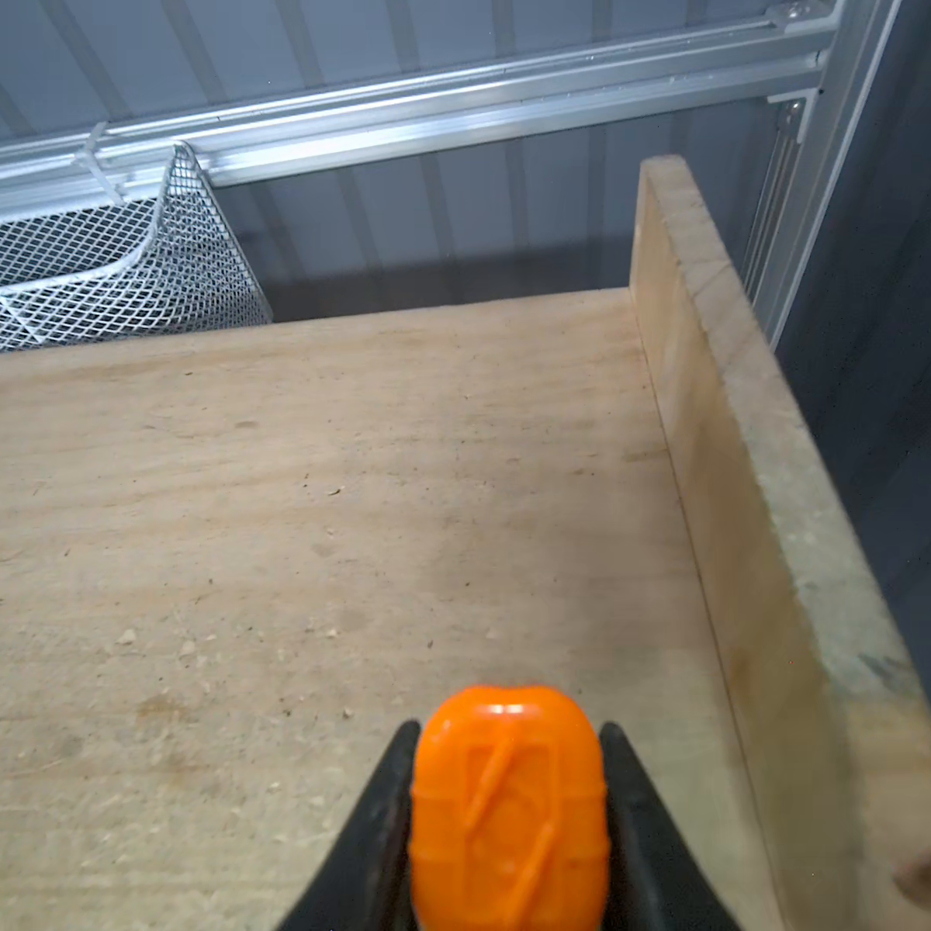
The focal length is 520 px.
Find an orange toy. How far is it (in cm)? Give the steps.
Pixel: (510, 845)
Endpoints: (413, 808), (604, 808)
Apparent size = 604 - 413 = 191 px
Physical size ≈ 2.6 cm
Distance = focal length × physical size / apparent size = 520 × 2.6 / 191 = 7.1 cm
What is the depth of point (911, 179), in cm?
29.0
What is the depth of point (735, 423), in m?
0.12
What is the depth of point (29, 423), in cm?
21.2
